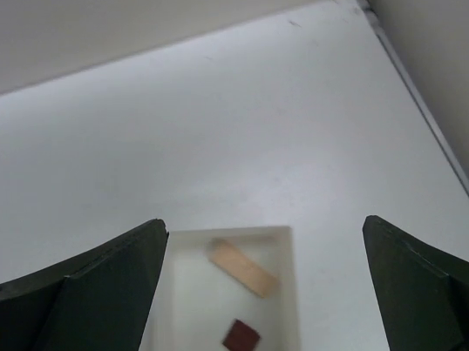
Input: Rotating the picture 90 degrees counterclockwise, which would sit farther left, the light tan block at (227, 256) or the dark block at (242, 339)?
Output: The light tan block
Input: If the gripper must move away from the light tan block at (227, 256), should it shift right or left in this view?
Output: Right
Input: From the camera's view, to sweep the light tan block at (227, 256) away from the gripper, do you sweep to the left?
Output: Yes
